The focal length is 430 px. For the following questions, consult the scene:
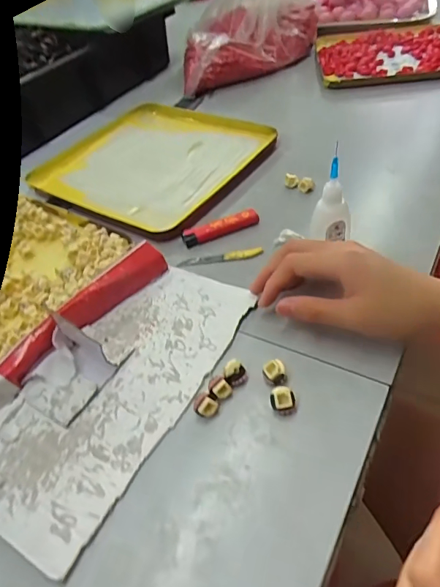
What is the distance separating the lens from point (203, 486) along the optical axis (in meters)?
0.27

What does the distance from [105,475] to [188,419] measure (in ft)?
0.21

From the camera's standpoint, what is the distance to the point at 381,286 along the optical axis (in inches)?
12.14

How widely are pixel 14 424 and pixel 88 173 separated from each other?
32.4cm

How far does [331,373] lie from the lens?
0.31 metres

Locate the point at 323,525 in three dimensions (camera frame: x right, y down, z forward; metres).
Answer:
(0.059, 0.132, 0.247)

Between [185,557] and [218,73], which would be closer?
[185,557]

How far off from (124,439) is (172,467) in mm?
39

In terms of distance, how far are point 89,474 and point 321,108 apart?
0.62 meters

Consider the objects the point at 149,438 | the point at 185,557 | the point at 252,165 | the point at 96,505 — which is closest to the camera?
the point at 185,557

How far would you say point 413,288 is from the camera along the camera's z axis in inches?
12.23

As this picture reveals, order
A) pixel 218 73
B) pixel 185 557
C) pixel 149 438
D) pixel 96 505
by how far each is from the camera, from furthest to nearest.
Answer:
1. pixel 218 73
2. pixel 149 438
3. pixel 96 505
4. pixel 185 557

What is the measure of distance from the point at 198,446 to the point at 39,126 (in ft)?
1.91

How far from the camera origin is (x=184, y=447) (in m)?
0.29

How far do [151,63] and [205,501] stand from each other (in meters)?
0.70

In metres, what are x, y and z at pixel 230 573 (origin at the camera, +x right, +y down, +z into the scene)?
(0.006, 0.149, 0.232)

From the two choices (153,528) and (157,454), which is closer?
(153,528)

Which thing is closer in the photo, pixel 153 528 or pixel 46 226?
pixel 153 528

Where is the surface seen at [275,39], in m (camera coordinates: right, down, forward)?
(0.089, -0.402, 0.690)

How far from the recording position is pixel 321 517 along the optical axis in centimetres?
25.1

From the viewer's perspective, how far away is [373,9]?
79.3 cm

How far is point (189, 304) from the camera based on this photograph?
37.3 centimetres

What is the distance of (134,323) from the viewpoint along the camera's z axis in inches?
14.36
